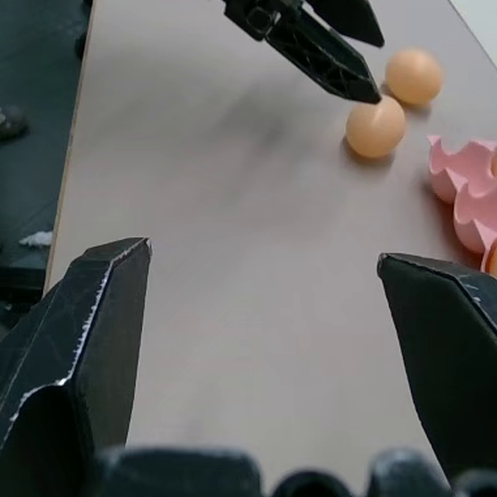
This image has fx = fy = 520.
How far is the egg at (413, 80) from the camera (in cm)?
41.1
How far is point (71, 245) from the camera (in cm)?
25.6
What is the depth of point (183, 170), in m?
0.313
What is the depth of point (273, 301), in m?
0.266
